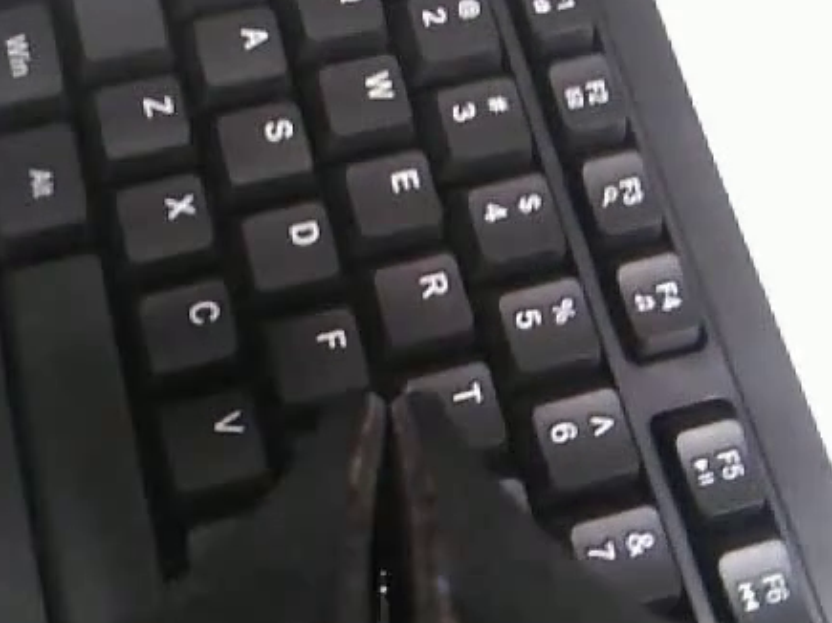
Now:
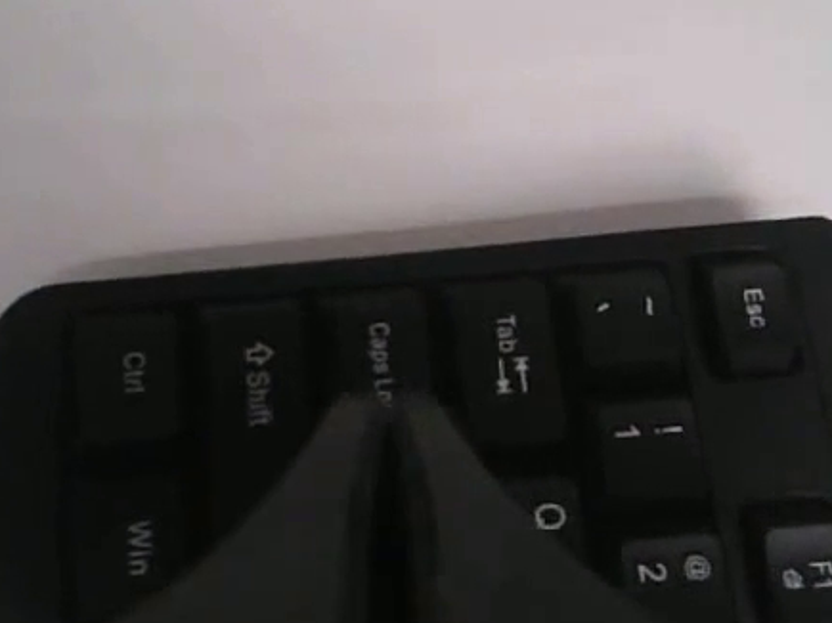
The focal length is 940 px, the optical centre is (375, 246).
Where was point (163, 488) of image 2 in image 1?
[31, 12]
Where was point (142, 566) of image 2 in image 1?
[23, 70]
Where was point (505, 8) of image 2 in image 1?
out of view
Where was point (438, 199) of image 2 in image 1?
out of view
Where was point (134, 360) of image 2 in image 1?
out of view
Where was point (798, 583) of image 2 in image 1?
[548, 10]
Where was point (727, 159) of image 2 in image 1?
out of view
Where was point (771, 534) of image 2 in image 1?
out of view
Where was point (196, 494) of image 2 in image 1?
[59, 13]
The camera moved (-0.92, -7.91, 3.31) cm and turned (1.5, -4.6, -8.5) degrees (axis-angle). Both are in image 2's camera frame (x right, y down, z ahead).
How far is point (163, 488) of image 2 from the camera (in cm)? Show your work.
In image 1: (31, 12)
Lens distortion: small
With the camera's turn undone = (31, 12) rotated by (-1.5, 4.6, 8.5) degrees = (151, 2)
Parallax in y = 2 - 488 = -486 px
Pixels from centre = 2 - 246 = -244 px
Depth = (focal length × move down - pixels from centre × move ahead) / parallax = (940 × (-7.91) - (-244) × 3.31) / (-486) = (-7435.4 - (-807.64)) / (-486) = -6627.76 / (-486) = 13.6 cm
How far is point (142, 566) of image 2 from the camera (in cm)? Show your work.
In image 1: (23, 70)
Lens distortion: small
With the camera's turn undone = (23, 70) rotated by (-1.5, 4.6, 8.5) degrees = (135, 56)
Parallax in y = 56 - 566 = -510 px
Pixels from centre = 56 - 246 = -190 px
Depth = (focal length × move down - pixels from centre × move ahead) / parallax = (940 × (-7.91) - (-190) × 3.31) / (-510) = (-7435.4 - (-628.9)) / (-510) = -6806.5 / (-510) = 13.3 cm
